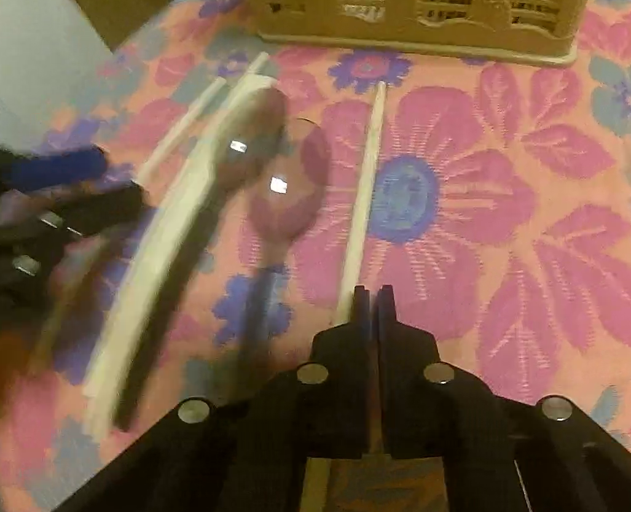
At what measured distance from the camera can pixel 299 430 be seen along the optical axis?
0.071m

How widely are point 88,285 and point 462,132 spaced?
19.7cm

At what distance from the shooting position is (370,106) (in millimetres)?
163

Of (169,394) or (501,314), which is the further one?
(169,394)

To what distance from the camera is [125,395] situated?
145 mm

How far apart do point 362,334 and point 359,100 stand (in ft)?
0.383

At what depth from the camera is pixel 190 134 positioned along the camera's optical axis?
0.187 m

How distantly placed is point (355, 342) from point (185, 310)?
0.282ft

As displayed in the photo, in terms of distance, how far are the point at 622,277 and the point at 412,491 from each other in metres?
0.110

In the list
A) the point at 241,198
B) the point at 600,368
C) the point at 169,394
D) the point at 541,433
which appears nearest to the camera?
the point at 541,433

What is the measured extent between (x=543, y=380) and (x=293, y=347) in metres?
0.089

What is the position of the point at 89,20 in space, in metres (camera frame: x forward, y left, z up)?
(0.439, 0.386, 0.353)

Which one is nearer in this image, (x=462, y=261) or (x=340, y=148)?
(x=462, y=261)

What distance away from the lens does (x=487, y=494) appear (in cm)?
4.9

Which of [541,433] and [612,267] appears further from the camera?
[612,267]

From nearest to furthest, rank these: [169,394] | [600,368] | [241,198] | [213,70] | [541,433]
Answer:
1. [541,433]
2. [600,368]
3. [169,394]
4. [241,198]
5. [213,70]

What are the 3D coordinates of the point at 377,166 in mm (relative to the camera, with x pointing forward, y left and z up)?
(151, -25, 37)

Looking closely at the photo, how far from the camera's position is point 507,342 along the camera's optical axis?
115 mm

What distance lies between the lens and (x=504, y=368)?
11.3 centimetres

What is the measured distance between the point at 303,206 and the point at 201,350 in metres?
0.071

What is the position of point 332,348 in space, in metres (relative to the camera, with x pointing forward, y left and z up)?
(0.093, -0.004, -0.023)

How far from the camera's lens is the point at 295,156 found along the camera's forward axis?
0.491 feet

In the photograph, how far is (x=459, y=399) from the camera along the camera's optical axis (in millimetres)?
71
